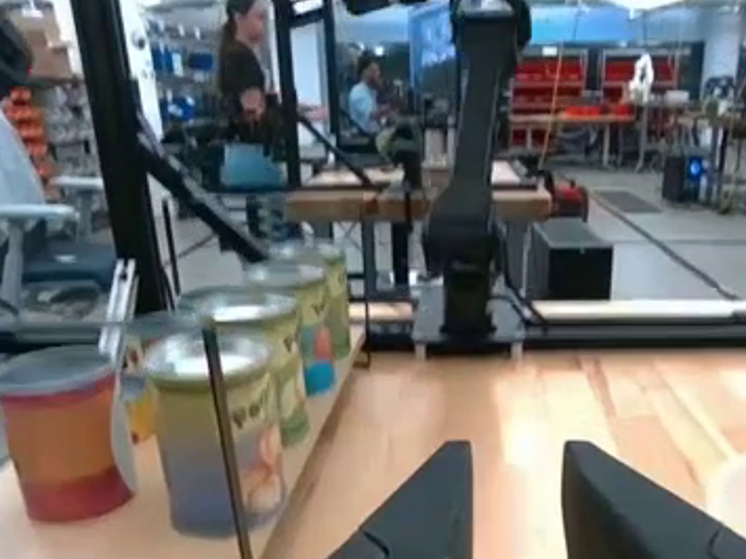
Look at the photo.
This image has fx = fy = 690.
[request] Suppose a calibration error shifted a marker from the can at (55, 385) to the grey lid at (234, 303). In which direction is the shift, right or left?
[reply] right
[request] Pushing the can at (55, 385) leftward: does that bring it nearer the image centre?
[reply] no
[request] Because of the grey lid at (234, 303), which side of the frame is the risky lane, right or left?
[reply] left
